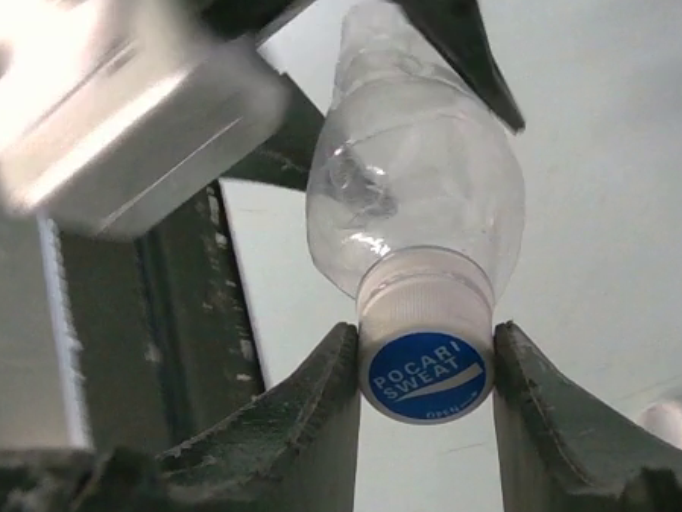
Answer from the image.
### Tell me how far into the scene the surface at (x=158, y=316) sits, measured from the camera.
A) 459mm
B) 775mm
A

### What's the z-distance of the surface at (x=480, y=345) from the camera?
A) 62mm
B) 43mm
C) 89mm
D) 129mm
D

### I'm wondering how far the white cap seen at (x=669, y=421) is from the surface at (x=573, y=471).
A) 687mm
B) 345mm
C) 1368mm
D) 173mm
B

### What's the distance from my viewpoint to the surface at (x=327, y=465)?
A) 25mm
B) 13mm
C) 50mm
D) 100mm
D

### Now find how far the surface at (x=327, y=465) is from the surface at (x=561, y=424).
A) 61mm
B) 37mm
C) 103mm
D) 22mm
B

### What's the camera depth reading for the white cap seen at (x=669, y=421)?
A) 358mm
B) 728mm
A

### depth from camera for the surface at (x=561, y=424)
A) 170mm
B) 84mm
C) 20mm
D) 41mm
B

